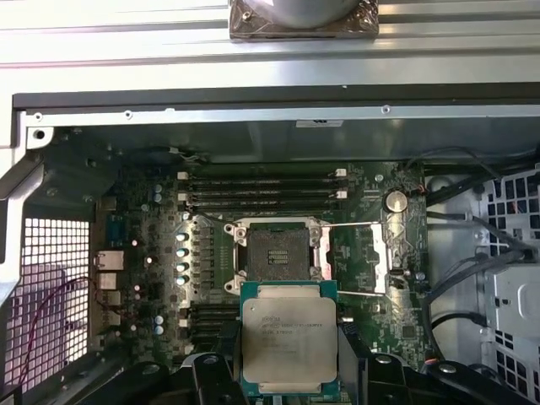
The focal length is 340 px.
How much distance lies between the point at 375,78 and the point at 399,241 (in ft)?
0.56

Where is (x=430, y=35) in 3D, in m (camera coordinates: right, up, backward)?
(0.173, 0.182, -0.352)

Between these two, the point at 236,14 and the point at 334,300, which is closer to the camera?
the point at 334,300

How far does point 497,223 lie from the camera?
0.31m

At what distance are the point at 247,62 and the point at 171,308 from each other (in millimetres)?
262

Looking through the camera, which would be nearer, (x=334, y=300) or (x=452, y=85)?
(x=334, y=300)

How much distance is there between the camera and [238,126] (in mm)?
225

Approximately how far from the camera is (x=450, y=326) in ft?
1.06

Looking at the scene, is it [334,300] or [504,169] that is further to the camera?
[504,169]

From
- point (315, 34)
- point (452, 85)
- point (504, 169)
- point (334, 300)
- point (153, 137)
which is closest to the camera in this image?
point (334, 300)

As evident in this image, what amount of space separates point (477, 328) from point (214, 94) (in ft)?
1.08

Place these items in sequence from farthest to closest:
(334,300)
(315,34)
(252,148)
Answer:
(315,34), (252,148), (334,300)

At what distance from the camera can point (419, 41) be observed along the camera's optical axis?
13.83 inches

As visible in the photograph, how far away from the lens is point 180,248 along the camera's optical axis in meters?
0.32

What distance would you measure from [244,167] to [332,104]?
16.1 centimetres

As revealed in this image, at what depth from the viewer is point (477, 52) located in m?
0.35

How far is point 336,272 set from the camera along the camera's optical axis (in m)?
0.32

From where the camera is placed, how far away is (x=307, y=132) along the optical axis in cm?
23.7

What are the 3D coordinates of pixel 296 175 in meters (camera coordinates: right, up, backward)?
(0.028, 0.030, -0.324)

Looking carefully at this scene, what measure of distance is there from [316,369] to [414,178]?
0.761 feet

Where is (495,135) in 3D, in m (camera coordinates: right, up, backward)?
(0.166, 0.052, -0.242)

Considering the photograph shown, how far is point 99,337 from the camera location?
0.959ft

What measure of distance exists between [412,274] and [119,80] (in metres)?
0.36
